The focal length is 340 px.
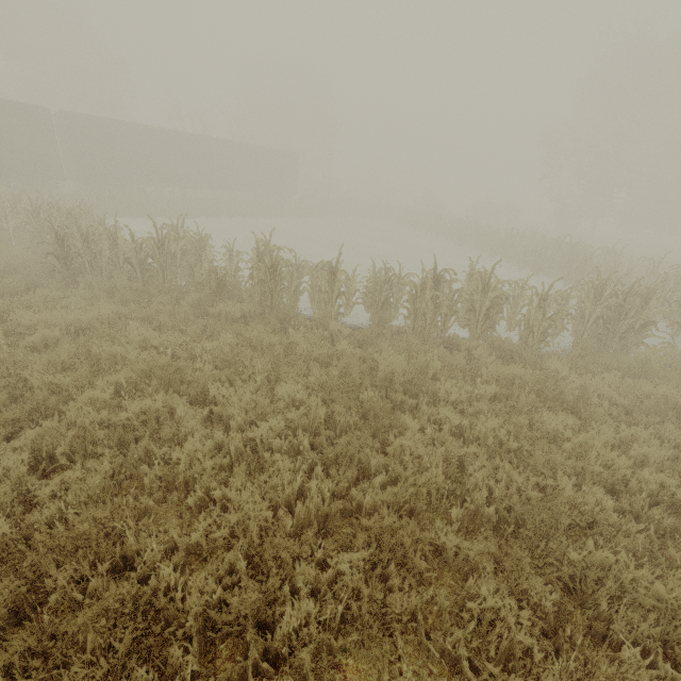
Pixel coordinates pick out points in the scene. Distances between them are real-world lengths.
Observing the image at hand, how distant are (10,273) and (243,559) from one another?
1067 centimetres

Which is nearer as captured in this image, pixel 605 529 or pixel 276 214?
pixel 605 529

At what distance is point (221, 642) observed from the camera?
260 cm

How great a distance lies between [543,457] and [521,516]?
1.32 meters

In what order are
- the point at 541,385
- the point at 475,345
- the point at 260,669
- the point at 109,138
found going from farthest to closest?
the point at 109,138 → the point at 475,345 → the point at 541,385 → the point at 260,669

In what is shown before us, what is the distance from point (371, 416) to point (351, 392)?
107 centimetres

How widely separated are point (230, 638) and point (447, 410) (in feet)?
11.8

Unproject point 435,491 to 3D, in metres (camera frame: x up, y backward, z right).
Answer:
(-1.62, -3.65, 1.02)

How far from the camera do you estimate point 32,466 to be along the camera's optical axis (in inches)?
145

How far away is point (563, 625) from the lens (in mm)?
2920

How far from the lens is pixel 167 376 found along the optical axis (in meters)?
4.99

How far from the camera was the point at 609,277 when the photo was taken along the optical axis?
25.5 feet

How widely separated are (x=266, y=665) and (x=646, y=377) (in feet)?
26.8

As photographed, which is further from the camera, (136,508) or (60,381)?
(60,381)

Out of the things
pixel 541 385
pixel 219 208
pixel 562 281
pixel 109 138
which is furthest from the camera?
pixel 219 208

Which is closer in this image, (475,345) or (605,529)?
(605,529)

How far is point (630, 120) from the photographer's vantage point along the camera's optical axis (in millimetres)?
29953

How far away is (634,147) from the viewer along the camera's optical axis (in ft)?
109

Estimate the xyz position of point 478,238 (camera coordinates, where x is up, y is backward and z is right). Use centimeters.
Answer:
(680, -2280, 923)

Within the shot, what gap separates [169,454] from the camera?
4.09 metres
